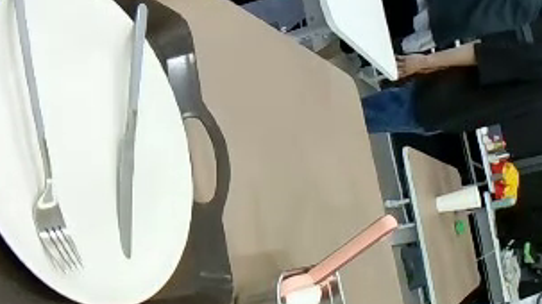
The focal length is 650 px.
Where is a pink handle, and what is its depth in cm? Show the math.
Location: (387, 222)
Opposite edges: (311, 278), (394, 219)
Apparent size = √((394 - 311)² + (278 - 219)²) = 102 px
Real size ≈ 10.8 cm
Distance = focal length × real size / apparent size = 650 × 10.8 / 102 = 68.8 cm
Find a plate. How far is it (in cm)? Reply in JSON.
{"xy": [81, 31], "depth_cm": 46.2}
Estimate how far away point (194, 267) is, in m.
0.575
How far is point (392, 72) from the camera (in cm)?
169.2
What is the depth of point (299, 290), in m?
0.661
